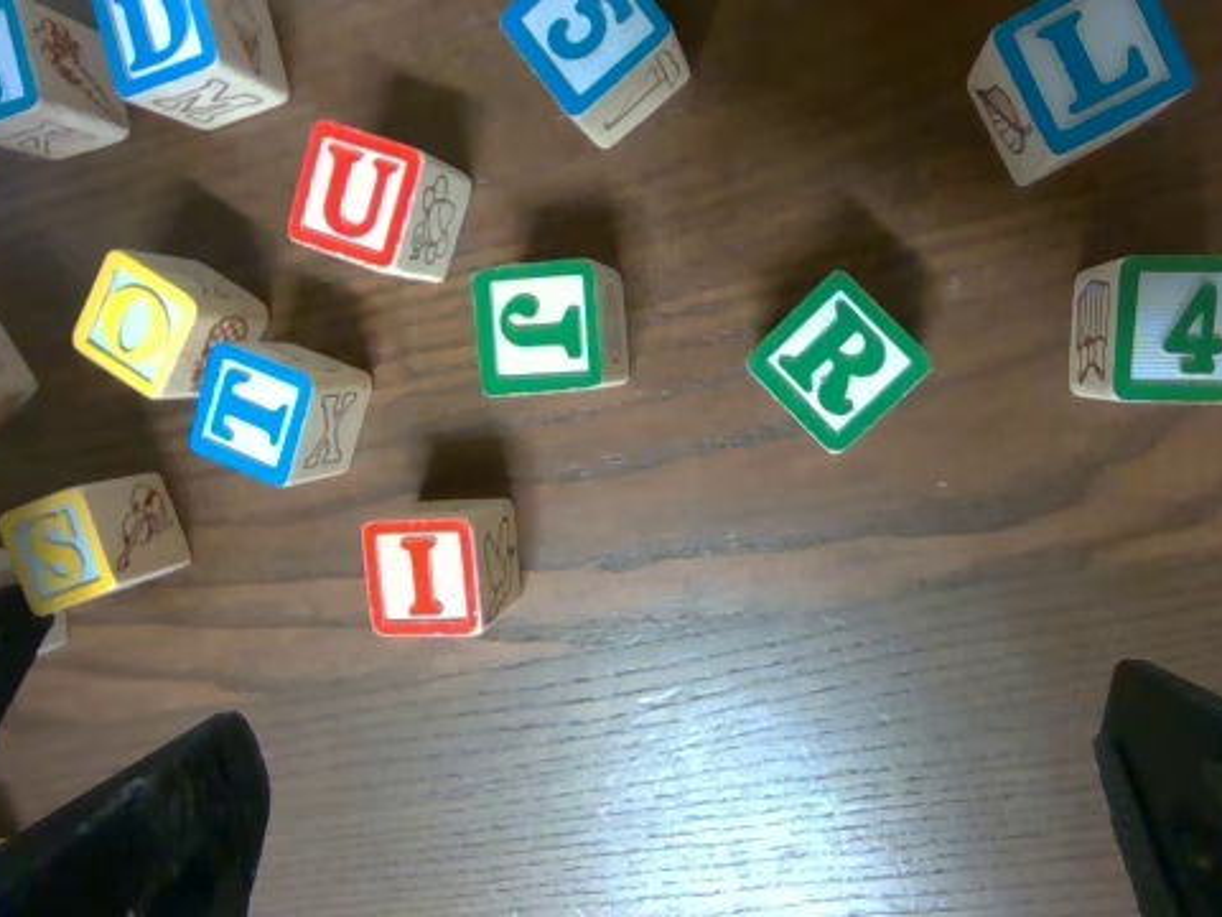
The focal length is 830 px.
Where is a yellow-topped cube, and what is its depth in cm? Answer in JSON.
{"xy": [166, 309], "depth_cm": 21.1}
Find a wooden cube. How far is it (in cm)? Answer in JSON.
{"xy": [444, 551], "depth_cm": 20.3}
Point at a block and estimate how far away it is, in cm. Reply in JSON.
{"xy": [1083, 67], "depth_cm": 16.7}
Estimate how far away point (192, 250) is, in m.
0.241
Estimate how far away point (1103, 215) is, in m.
0.196
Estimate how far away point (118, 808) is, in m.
0.072
